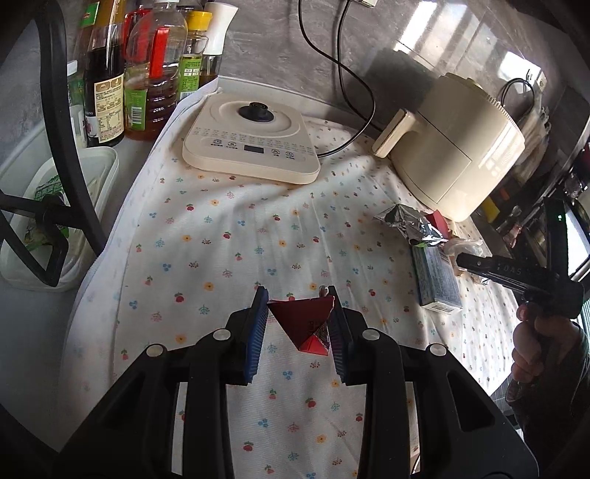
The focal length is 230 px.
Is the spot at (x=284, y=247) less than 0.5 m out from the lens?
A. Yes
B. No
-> A
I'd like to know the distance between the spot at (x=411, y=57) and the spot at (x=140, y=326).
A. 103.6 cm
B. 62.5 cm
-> B
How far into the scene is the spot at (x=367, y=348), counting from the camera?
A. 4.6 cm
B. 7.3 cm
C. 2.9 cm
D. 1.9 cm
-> B
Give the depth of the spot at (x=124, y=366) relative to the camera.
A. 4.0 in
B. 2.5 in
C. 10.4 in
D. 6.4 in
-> A
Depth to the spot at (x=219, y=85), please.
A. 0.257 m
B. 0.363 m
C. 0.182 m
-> B
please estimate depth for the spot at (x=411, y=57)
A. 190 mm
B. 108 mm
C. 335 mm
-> C
